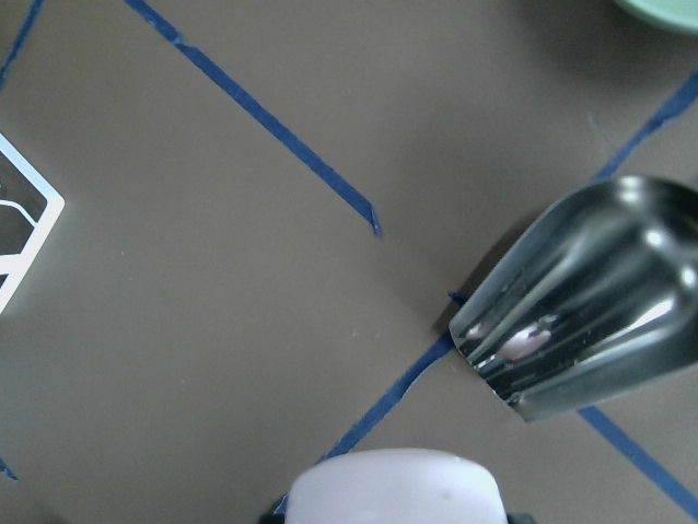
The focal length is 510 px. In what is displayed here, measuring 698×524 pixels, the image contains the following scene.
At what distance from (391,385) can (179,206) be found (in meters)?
0.20

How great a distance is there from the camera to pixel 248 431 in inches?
14.42

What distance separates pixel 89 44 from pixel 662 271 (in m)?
0.41

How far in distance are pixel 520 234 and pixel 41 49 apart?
0.39 m

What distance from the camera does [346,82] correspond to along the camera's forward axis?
316 millimetres

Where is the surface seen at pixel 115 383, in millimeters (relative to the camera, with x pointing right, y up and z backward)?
(-186, -97, -403)

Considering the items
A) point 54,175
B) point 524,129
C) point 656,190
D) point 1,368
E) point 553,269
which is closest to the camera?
point 656,190

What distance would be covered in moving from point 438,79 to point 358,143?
0.06 meters

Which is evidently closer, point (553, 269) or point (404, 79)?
point (553, 269)

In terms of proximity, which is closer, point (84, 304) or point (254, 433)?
point (254, 433)

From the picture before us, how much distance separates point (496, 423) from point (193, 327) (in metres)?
0.22

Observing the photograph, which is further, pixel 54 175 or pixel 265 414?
pixel 54 175

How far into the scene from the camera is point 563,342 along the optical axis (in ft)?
0.87

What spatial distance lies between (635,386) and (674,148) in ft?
0.41

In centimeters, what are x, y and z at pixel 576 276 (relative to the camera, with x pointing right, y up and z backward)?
(11.4, -0.7, -25.5)

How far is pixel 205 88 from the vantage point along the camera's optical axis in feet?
1.15

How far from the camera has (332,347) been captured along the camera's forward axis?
1.110 feet

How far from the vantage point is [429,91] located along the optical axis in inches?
11.81

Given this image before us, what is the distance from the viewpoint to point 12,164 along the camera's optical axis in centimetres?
41.5

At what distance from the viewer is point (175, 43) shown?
35.4 centimetres

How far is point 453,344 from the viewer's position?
31.1 centimetres

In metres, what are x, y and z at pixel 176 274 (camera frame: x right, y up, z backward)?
(-0.127, -0.009, -0.373)

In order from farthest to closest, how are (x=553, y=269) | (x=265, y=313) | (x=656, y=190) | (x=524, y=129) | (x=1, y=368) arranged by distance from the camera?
(x=1, y=368), (x=265, y=313), (x=524, y=129), (x=553, y=269), (x=656, y=190)
